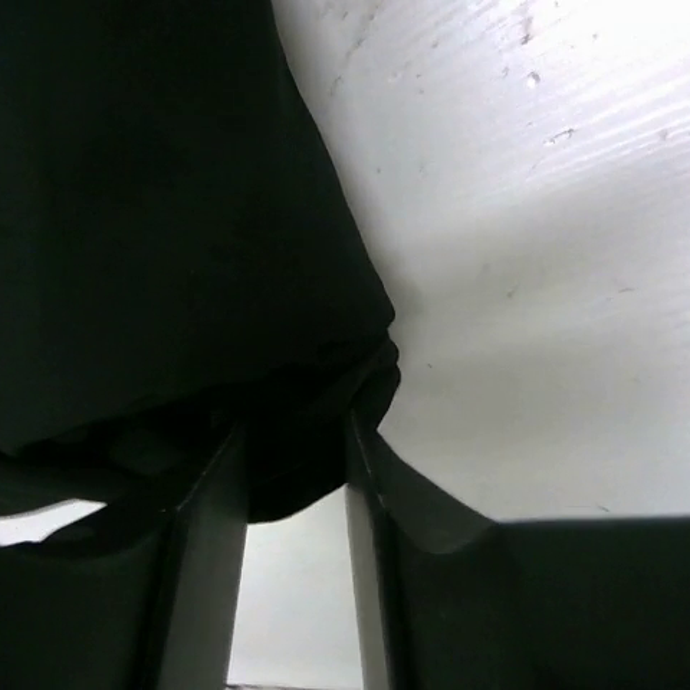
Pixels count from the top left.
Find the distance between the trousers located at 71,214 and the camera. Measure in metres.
0.182 metres.
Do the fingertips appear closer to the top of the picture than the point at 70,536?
Yes.
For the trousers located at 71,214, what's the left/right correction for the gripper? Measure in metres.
Left by 0.074 metres.
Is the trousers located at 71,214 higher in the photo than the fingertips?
Yes.
